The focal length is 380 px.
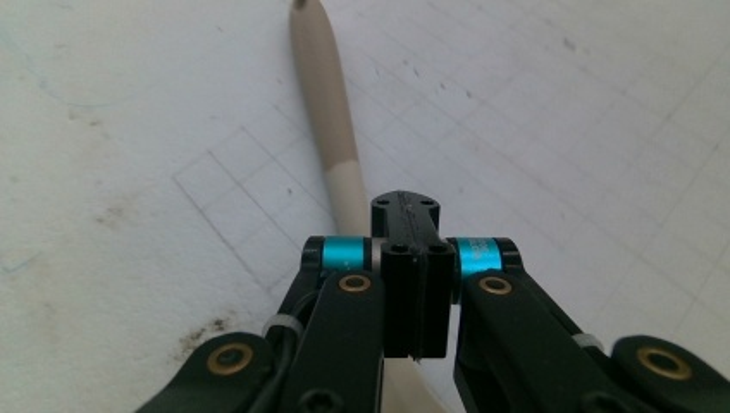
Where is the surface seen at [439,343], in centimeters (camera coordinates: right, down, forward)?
(1.4, 2.6, 7.1)

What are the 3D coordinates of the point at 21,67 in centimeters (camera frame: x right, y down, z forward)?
(-18.3, -7.4, 19.8)

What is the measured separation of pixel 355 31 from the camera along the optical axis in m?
0.214

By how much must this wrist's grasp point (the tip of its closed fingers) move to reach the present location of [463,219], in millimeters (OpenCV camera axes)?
(33, -2, 47)

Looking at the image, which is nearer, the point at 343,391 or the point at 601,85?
the point at 343,391

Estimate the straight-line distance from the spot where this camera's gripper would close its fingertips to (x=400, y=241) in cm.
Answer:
4.0

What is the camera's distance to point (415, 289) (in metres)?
0.070

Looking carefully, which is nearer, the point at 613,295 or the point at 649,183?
the point at 613,295

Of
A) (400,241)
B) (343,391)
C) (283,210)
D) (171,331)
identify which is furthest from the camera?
(283,210)

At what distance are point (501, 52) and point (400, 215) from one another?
0.167 m

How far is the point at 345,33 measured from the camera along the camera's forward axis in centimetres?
21.3

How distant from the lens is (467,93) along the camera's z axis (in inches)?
7.61

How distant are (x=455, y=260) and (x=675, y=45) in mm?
235

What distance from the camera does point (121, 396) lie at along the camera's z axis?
0.128 meters

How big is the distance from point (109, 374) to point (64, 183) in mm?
90

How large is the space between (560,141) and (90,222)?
216 millimetres

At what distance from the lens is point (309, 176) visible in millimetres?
169

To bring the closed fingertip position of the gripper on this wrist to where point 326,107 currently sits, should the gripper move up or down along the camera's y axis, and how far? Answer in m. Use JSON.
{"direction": "up", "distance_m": 0.055}

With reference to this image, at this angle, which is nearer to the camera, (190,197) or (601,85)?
(190,197)

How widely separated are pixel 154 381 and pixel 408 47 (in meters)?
0.196

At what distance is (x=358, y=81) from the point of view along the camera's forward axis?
196 mm

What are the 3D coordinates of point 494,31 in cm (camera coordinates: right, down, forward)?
(7.5, -10.1, 21.6)

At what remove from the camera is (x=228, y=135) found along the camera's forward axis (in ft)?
0.589

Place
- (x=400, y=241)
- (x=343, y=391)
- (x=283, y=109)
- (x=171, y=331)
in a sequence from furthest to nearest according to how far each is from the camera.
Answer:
(x=283, y=109), (x=171, y=331), (x=400, y=241), (x=343, y=391)

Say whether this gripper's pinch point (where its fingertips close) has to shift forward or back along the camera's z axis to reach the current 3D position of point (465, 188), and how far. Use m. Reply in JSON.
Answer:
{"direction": "forward", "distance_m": 0.054}

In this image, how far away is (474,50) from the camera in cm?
20.8

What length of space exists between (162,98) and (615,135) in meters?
0.227
